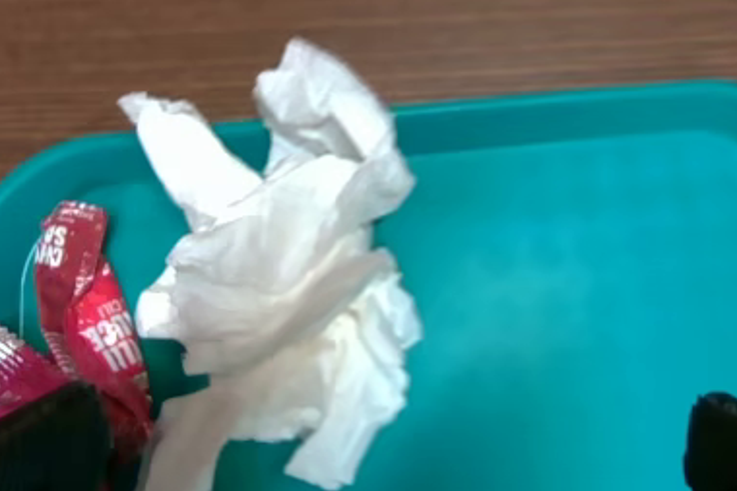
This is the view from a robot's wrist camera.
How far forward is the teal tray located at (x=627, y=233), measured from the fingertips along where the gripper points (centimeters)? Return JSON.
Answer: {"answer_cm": 12.5}
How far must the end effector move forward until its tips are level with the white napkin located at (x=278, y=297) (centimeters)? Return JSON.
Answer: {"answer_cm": 6.8}
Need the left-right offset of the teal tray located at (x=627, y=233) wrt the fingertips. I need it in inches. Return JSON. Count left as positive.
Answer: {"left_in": -3.2}
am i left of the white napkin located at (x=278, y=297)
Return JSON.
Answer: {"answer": false}
